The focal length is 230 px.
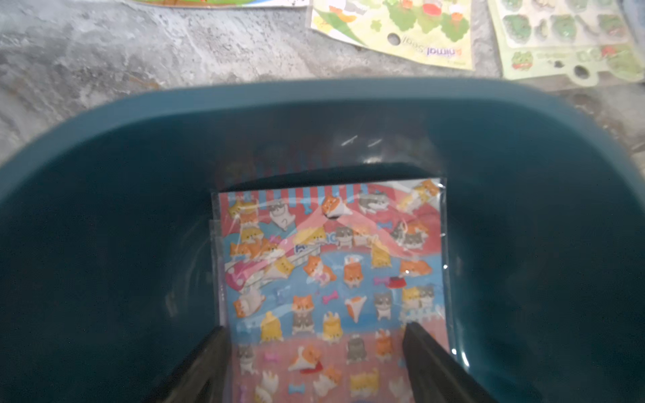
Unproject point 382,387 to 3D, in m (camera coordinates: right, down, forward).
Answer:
(0.027, 0.069, 0.091)

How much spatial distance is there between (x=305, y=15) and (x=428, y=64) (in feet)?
0.236

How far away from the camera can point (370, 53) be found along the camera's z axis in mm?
124

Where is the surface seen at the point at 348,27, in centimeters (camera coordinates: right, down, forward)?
(1.7, -9.1, 12.3)

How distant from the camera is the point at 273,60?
0.386ft

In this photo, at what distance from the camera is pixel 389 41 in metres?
0.125

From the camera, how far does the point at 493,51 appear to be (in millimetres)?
132

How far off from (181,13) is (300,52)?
0.206ft

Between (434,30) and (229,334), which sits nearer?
(229,334)

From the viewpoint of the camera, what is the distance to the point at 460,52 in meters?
0.130

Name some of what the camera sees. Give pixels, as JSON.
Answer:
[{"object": "red-and-blue sticker sheet", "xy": [332, 272]}]

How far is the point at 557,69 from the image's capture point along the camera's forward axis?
135 mm

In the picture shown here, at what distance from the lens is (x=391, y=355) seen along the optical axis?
0.092m

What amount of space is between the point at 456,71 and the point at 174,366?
19.2 cm

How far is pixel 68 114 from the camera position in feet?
0.344

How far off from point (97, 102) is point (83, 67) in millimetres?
18

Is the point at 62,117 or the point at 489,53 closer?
the point at 62,117
